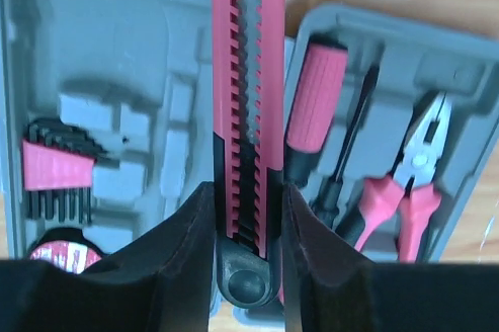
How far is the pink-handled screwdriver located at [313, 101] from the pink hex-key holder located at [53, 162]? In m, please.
0.137 meters.

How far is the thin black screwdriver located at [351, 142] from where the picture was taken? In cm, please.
20.9 centimeters.

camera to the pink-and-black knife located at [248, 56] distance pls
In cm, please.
12.8 centimeters.

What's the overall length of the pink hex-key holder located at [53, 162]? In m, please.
0.034 meters.

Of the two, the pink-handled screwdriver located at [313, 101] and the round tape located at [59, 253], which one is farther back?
The round tape.

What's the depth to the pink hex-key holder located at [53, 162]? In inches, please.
8.0 inches.

